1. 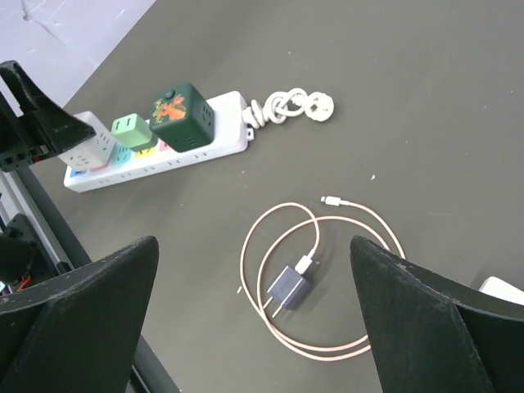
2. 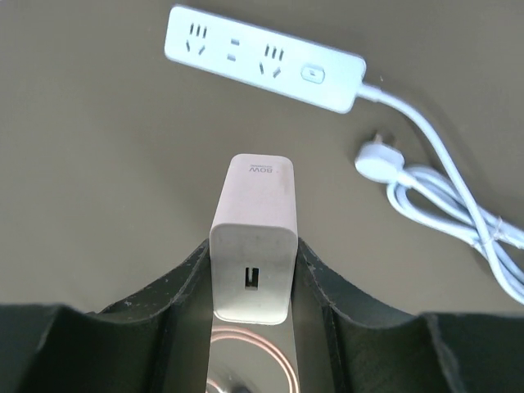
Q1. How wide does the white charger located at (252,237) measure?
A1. Approximately 3.1 cm.

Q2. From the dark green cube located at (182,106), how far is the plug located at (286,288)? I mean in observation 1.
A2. ~22.7 cm

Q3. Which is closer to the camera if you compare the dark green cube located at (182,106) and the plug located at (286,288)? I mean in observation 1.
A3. The plug is in front.

